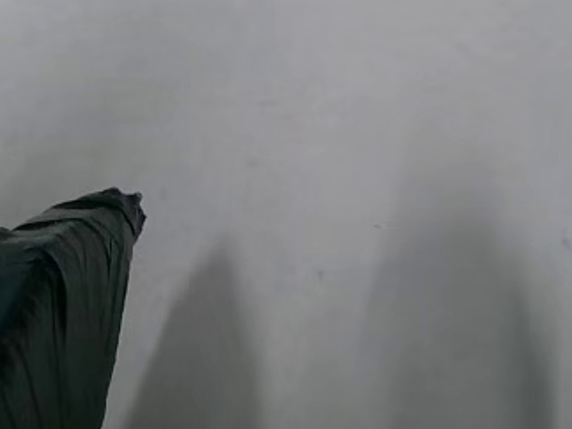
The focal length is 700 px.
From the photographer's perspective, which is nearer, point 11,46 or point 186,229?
point 186,229

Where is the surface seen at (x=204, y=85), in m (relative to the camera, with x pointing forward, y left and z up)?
(0.163, 0.019, 0.030)

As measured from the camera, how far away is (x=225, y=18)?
17.9 centimetres

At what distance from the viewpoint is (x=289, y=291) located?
12.7cm

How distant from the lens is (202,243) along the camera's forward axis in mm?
134

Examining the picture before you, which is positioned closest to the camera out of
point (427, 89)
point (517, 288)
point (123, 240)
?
point (123, 240)

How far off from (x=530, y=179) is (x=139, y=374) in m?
0.087

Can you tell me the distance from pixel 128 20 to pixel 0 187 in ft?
0.195

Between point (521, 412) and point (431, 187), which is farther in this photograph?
point (431, 187)

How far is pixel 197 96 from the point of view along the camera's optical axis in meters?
0.160

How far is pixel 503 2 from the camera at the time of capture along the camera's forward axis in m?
0.184

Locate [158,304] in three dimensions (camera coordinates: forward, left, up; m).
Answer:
(0.125, 0.023, -0.016)

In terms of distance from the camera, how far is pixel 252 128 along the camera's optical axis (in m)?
0.154

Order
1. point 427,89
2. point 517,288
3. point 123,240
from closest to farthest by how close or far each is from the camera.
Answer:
point 123,240, point 517,288, point 427,89

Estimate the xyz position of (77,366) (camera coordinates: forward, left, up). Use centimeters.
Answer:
(7.7, 2.3, -1.6)

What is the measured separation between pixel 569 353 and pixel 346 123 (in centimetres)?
6.7

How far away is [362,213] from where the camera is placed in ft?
0.455

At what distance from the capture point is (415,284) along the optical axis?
0.128 metres

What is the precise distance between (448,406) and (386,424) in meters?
0.011

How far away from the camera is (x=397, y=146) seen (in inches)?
5.95

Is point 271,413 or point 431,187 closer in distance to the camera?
point 271,413

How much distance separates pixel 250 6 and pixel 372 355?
0.104 m
